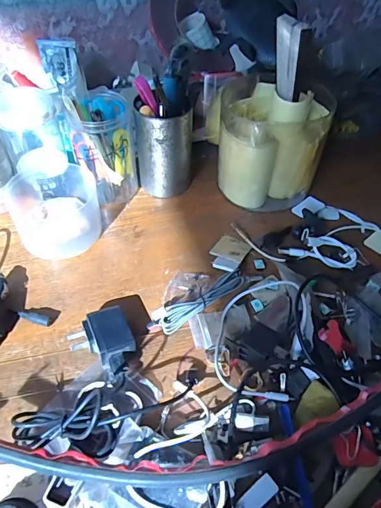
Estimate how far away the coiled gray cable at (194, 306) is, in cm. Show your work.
Opposite edges: (149, 330), (241, 274)
Actual size: about 10.9 cm
Size in pixels = sqrt((241 - 149)^2 + (330 - 274)^2) = 108 px
Focal length: about 420 px
Distance from the camera = focal length * actual size / size in pixels = 420 * 10.9 / 108 = 42.4 cm
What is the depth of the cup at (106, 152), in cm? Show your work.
Opposite edges: (93, 91), (118, 203)
Actual size: about 13.8 cm
Size in pixels = sqrt((118 - 93)^2 + (203 - 91)^2) = 115 px
Distance from the camera = focal length * actual size / size in pixels = 420 * 13.8 / 115 = 50.4 cm
